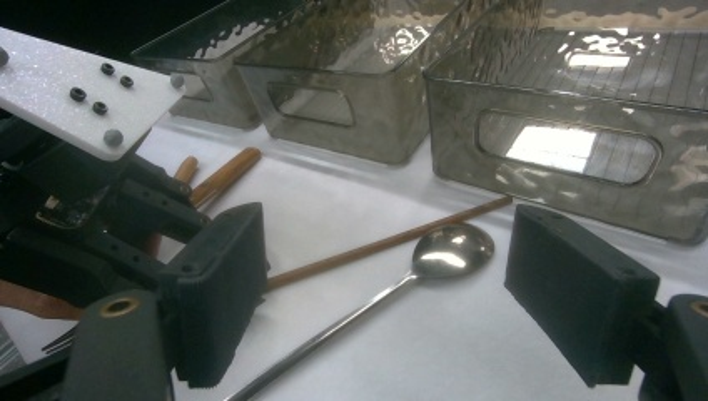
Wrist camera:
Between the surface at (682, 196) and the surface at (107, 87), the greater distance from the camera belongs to the surface at (682, 196).
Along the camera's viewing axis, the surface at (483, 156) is 22.0 cm out.
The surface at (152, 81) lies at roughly 14.9 cm from the camera.
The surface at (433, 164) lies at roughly 25.4 cm from the camera.
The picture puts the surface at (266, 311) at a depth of 21.2 cm.
